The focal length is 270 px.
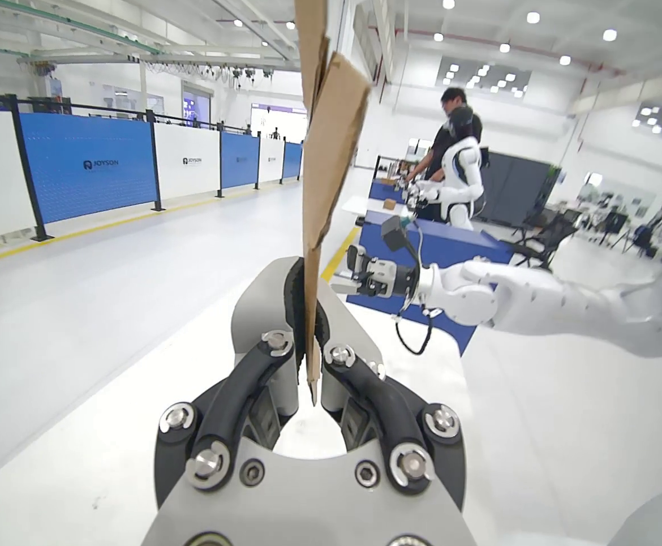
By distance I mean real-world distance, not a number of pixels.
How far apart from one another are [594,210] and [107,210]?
7.824m

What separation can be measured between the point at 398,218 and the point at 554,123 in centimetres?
742.8

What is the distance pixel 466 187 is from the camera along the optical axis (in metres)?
2.121

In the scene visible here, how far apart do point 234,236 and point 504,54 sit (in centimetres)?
660.8

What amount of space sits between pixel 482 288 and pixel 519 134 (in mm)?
7194

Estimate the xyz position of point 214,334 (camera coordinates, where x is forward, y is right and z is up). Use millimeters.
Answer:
(546, -244, -130)

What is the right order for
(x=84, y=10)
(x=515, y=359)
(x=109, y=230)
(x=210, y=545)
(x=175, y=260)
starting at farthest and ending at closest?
(x=84, y=10), (x=109, y=230), (x=175, y=260), (x=515, y=359), (x=210, y=545)

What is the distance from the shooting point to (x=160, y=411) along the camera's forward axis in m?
0.371

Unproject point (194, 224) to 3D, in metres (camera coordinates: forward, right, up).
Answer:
(3.031, -1.575, 0.561)

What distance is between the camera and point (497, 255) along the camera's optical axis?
114.8cm

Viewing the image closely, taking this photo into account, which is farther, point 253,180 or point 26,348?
point 253,180

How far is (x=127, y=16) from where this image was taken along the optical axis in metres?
4.483

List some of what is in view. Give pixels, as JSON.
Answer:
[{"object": "carton", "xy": [331, 147]}]

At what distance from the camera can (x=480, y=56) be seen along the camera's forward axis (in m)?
5.640

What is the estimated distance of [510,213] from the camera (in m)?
4.863

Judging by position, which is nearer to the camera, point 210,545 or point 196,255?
point 210,545

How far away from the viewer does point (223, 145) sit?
404.1 centimetres

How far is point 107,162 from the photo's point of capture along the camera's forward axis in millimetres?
2474
